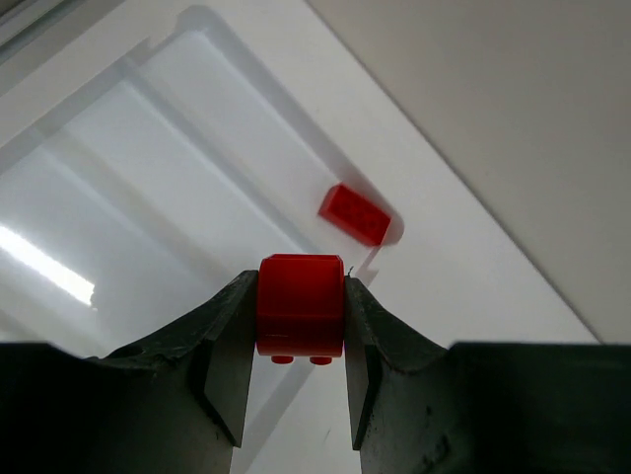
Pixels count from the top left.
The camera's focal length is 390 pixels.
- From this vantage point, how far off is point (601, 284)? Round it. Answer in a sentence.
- From the viewpoint of this photo, point (601, 284) is 46 cm away.
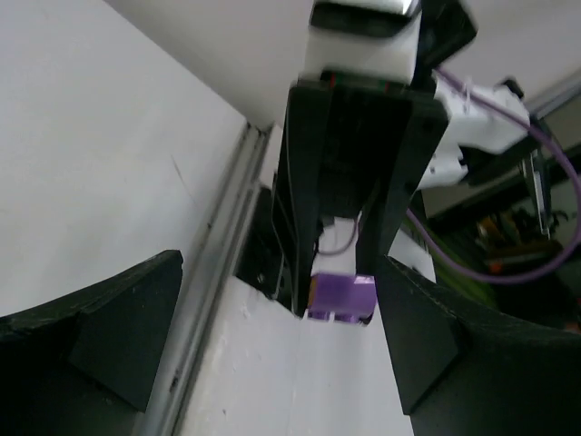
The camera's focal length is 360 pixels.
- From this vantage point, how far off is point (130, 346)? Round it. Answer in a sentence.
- From the viewpoint of this photo, point (130, 346) is 10 cm away.
